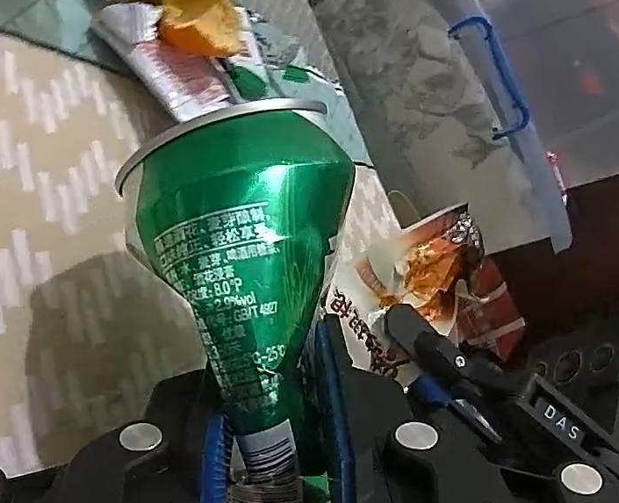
What's the camera's distance to the crushed green can at (240, 268), in inches?

3.8

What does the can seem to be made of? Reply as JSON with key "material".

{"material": "metal"}

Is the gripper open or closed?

Partly closed, around a can

Determine whether the point at (278, 203) is positioned farther from the camera than the point at (489, 299).

no

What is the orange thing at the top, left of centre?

It looks like a crumpled piece of orange packaging or peel.

